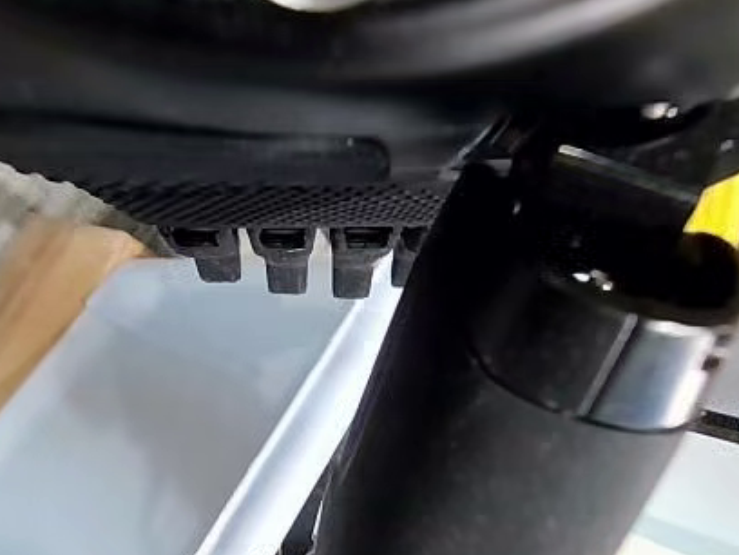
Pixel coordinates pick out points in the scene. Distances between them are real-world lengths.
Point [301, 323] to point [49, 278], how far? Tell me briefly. I'd say 30.5 centimeters.
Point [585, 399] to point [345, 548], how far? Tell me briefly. I'd say 4.0 centimeters.
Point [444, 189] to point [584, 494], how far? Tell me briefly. I'd say 4.5 centimeters.
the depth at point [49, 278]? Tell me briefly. I'd estimate 48.7 centimeters.
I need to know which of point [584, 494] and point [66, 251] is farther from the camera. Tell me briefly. I'd go with point [66, 251].
